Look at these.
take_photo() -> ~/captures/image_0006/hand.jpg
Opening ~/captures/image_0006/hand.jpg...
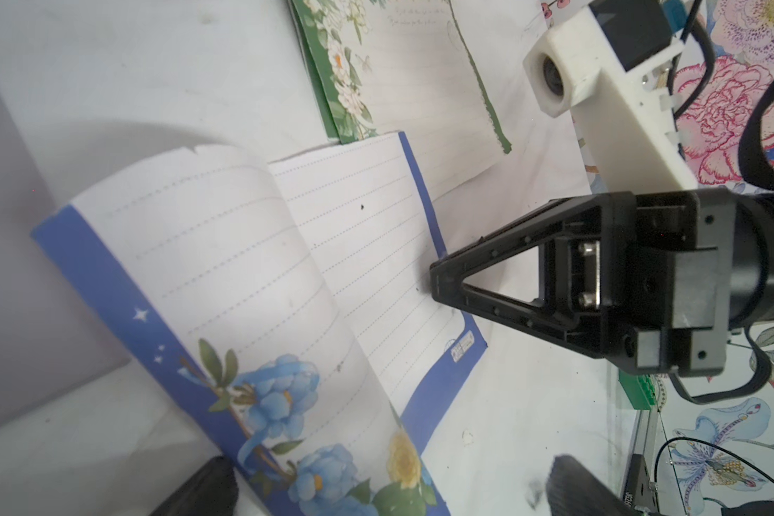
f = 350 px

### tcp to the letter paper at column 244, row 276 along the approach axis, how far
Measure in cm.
around 1.9 cm

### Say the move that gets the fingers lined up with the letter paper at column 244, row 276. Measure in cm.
3.9 cm to the left, 4.7 cm up

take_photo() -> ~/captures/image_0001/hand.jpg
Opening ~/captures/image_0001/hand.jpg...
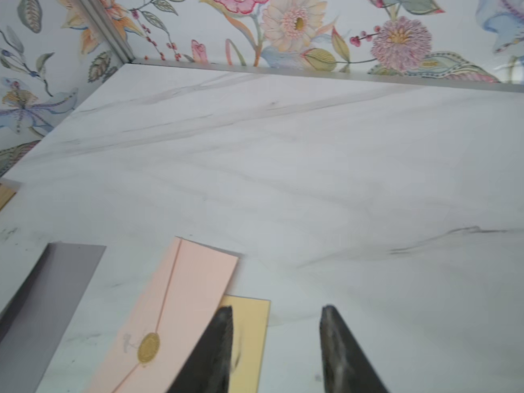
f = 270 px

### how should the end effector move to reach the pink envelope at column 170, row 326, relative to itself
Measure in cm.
11.8 cm to the left, 19.3 cm down, 13.3 cm forward

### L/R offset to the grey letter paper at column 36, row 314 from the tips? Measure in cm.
31.1 cm to the left

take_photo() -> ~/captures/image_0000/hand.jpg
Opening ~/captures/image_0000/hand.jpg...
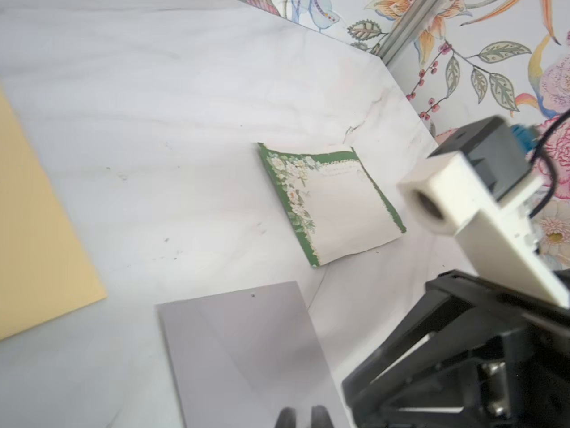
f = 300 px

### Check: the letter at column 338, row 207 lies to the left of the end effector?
no

